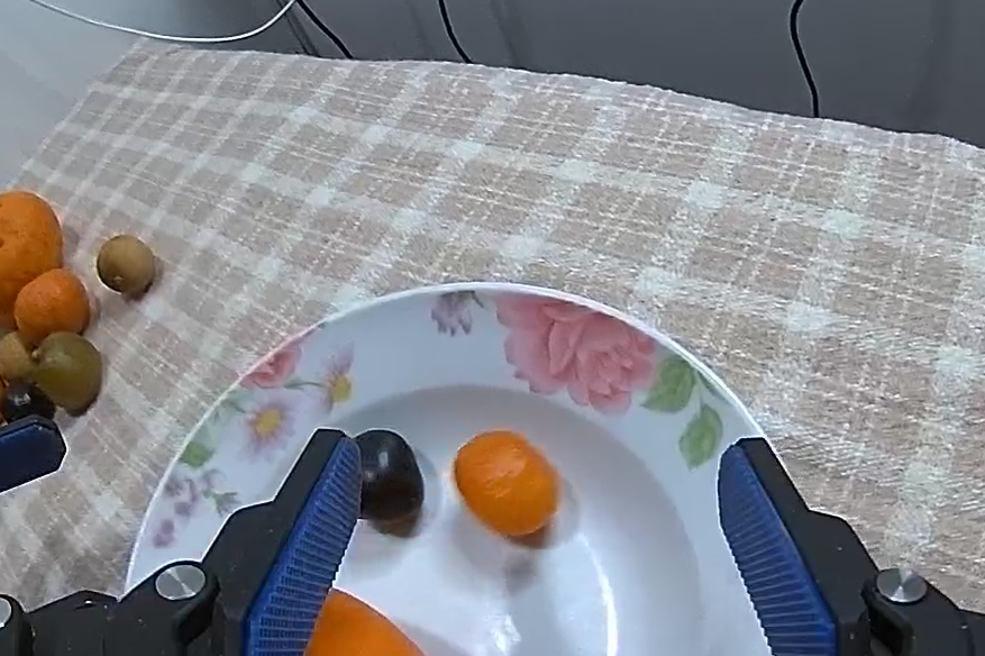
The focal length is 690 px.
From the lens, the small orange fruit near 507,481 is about 0.16 meters away.
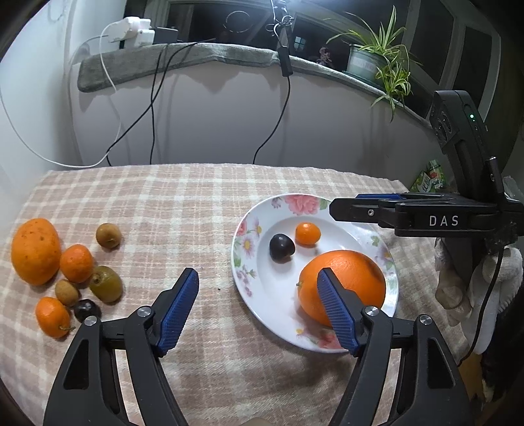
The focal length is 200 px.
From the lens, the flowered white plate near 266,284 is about 0.17 meters away.
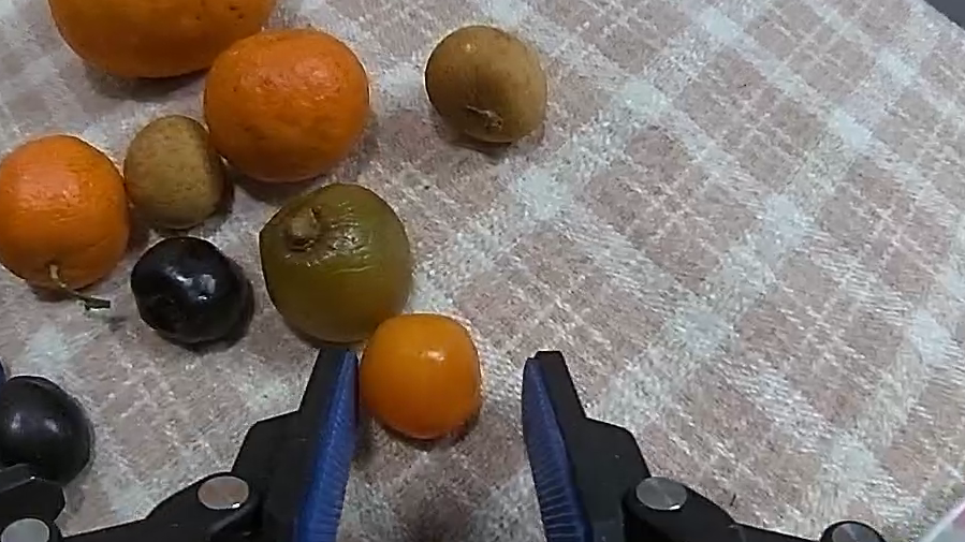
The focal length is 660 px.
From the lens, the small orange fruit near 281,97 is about 0.14 meters away.
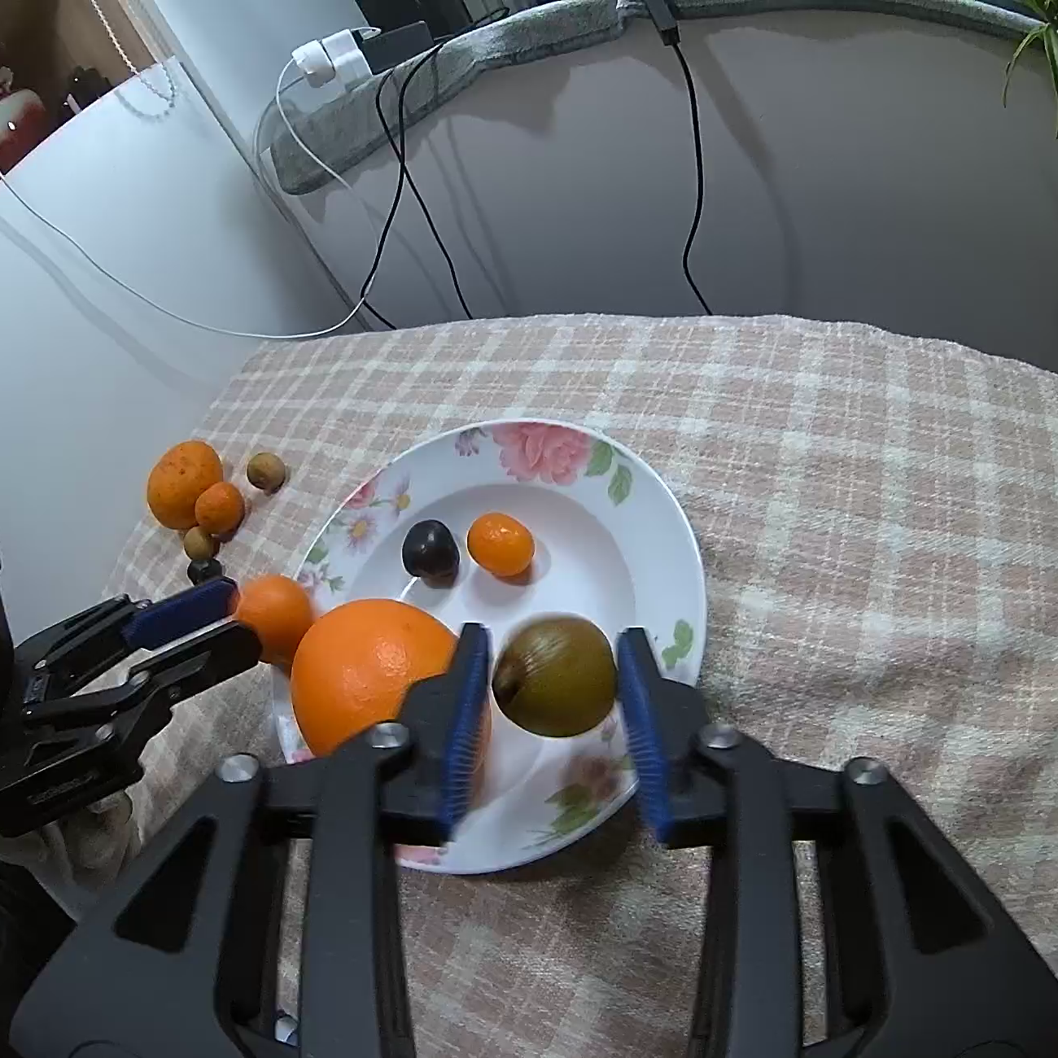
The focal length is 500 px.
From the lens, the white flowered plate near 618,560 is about 0.18 meters away.
